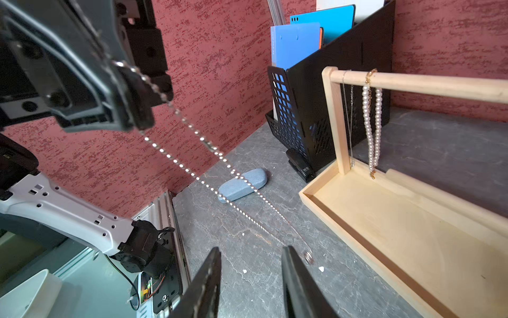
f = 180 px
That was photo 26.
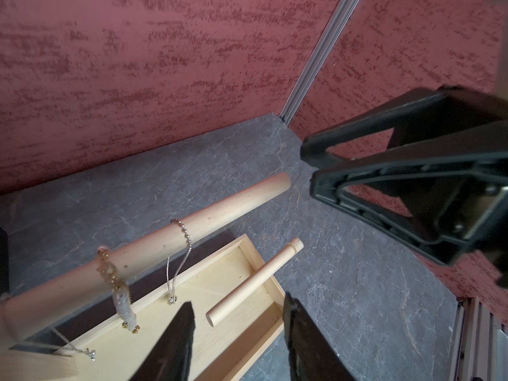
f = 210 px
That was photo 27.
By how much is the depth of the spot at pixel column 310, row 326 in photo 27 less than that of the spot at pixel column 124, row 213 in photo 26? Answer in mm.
616 mm.
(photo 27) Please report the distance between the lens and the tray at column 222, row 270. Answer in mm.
381 mm.
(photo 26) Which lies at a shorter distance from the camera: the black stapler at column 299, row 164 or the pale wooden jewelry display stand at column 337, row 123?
The pale wooden jewelry display stand.
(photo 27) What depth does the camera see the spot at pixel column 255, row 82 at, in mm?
563 mm.
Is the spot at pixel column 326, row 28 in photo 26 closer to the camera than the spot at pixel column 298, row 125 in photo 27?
Yes.
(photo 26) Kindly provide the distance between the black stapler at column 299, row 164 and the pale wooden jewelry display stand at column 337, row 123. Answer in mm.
151 mm.
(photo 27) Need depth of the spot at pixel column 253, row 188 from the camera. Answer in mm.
183 mm.
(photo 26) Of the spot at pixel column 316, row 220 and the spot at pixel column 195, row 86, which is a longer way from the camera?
The spot at pixel column 195, row 86.
